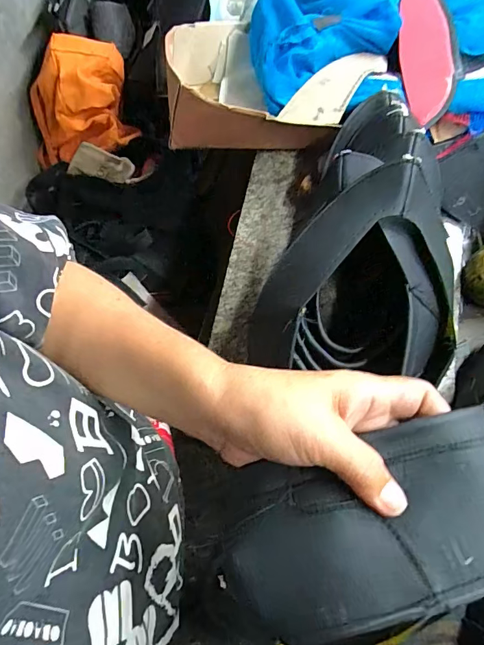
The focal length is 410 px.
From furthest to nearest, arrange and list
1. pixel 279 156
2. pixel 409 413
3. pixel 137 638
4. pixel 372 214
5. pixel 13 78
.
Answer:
pixel 13 78 > pixel 279 156 > pixel 372 214 > pixel 137 638 > pixel 409 413

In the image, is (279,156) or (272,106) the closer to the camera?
(272,106)

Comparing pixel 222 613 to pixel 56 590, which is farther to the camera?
pixel 222 613

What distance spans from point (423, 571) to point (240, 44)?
642 mm

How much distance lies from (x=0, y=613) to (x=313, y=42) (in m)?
0.58

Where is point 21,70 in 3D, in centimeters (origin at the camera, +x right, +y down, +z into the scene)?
(-38.6, -44.2, 73.0)

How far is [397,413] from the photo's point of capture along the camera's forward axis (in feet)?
0.75

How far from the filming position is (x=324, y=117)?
474 mm

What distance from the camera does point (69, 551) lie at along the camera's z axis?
247mm

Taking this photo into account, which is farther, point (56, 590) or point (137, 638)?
point (137, 638)

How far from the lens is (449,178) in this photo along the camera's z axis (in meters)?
0.48

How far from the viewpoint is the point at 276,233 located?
50.9 cm

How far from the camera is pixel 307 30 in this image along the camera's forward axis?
48.0 cm

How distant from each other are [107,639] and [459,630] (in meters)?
0.33

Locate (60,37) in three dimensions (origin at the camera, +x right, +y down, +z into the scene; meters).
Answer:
(-0.295, -0.463, 0.676)

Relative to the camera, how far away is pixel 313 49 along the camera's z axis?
48.2 centimetres

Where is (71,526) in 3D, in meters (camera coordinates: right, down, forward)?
(-0.095, 0.113, 0.231)

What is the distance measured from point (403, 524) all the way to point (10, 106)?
2.847ft

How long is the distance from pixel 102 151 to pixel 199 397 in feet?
2.09

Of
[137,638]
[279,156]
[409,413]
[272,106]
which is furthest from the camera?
[279,156]

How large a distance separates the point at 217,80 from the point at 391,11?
0.24 m

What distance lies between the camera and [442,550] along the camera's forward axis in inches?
7.65

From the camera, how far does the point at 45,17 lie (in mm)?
705
